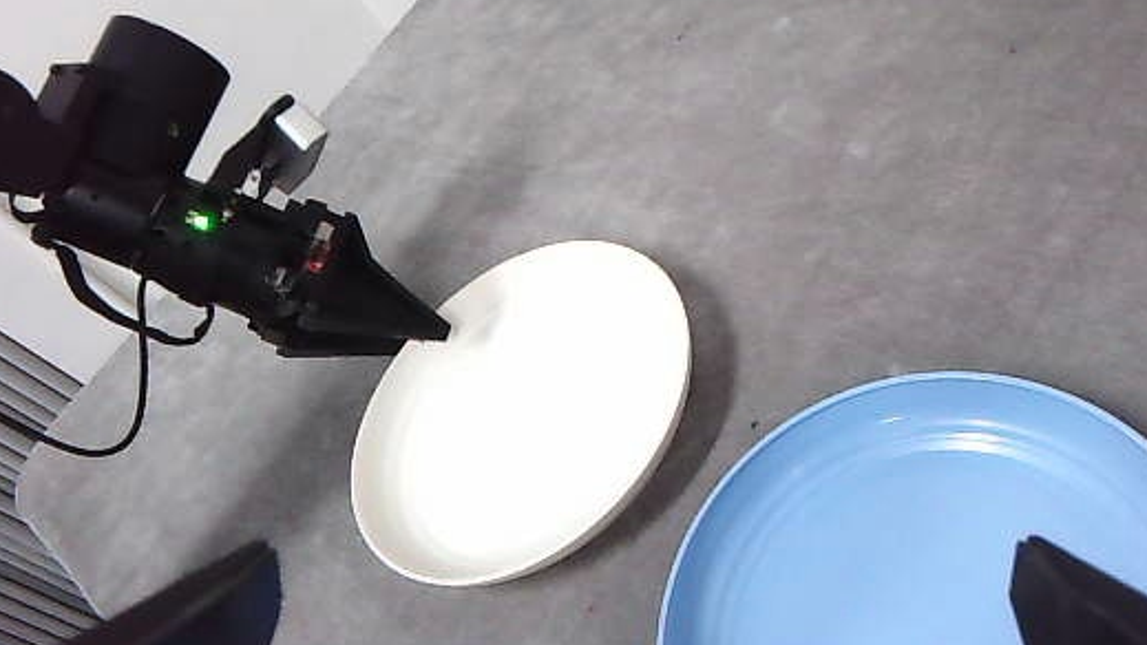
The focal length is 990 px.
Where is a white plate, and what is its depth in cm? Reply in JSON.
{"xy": [511, 436], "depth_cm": 51.2}
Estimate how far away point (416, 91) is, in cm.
78.8
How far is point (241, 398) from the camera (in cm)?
65.5
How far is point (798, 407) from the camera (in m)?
0.445
